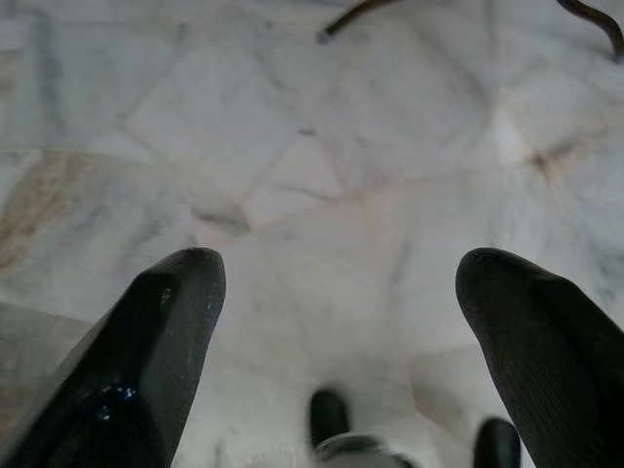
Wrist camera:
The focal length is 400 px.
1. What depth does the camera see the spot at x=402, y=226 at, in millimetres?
776 millimetres from the camera.
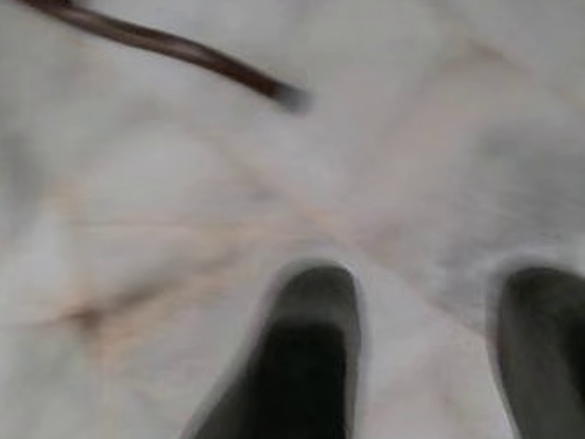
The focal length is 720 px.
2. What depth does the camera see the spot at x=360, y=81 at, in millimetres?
792 millimetres from the camera.
